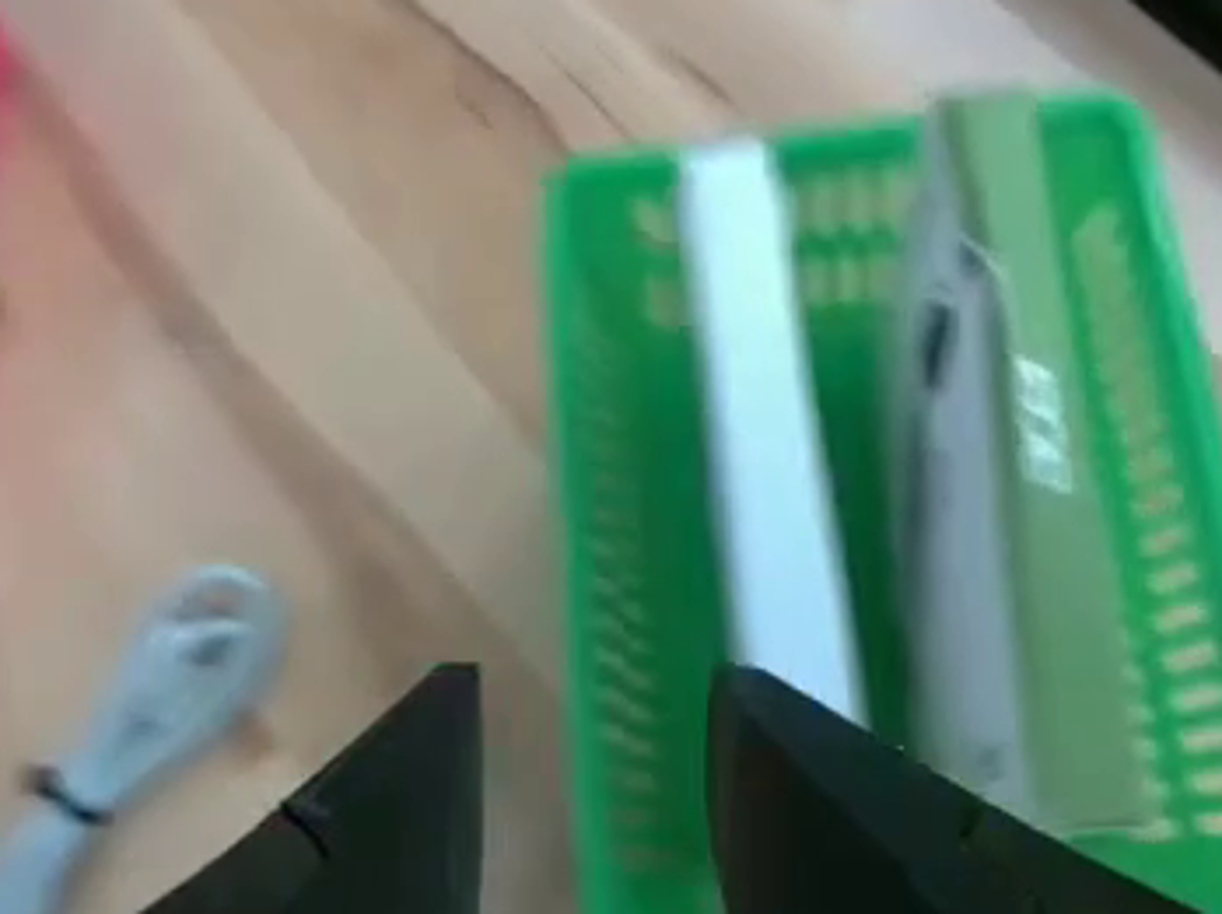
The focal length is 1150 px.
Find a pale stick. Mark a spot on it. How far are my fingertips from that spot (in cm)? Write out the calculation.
Where the fingertips would meet: pixel (612, 727), depth ≈ 10.9 cm
Pale stick: pixel (765, 432), depth ≈ 17.3 cm
Ahead = object depth − fingertip depth = 17.3 − 10.9 = 6.4 cm
Right of the fingertips ≈ 2.9 cm
Down from the fingertips ≈ -3.4 cm
Distance = √(ahead² + right² + down²) = √(6.4² + 2.9² + (-3.4)²) = 7.8 cm
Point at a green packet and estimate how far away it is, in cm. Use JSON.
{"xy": [1010, 485], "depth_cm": 16.4}
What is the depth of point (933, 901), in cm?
6.5
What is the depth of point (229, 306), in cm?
29.7
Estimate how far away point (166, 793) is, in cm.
26.2
